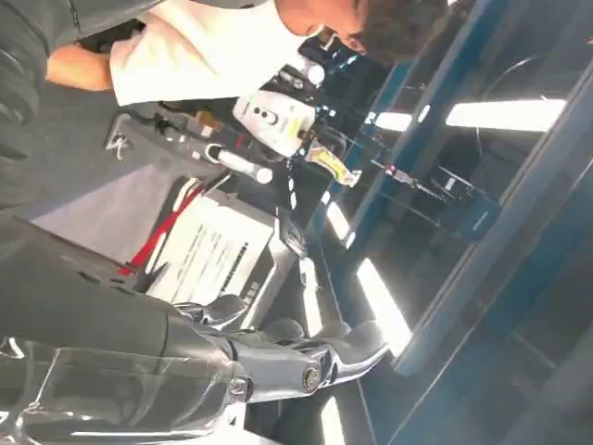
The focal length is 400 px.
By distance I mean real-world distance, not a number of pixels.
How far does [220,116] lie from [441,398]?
211.0cm

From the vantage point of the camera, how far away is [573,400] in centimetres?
184.8

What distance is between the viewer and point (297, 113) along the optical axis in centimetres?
206.5

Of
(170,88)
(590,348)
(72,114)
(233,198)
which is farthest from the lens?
(233,198)

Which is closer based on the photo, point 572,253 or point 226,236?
point 572,253

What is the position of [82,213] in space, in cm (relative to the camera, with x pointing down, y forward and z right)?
(-7.5, 337.9, -181.0)

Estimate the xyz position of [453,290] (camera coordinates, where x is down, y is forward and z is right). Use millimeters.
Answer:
(431, 2528, 993)

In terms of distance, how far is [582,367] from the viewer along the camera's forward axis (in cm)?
186.0

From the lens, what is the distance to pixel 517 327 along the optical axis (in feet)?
7.554

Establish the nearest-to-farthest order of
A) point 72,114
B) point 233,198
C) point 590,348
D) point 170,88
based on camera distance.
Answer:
1. point 170,88
2. point 590,348
3. point 72,114
4. point 233,198

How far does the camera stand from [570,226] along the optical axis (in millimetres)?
2104

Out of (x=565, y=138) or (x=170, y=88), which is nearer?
(x=170, y=88)

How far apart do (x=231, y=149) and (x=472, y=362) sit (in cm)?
186.3

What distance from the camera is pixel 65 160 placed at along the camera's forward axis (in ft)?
8.996

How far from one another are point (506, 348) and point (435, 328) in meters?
0.433

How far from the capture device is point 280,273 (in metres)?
6.434

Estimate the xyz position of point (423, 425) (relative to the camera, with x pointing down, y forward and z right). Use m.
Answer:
(1.272, 2.480, 0.795)

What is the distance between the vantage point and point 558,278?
2.192 metres

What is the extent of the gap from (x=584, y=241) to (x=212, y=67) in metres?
2.187

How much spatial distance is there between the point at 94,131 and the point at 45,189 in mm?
585

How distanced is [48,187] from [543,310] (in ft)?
10.364

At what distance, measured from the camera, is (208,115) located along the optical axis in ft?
7.497
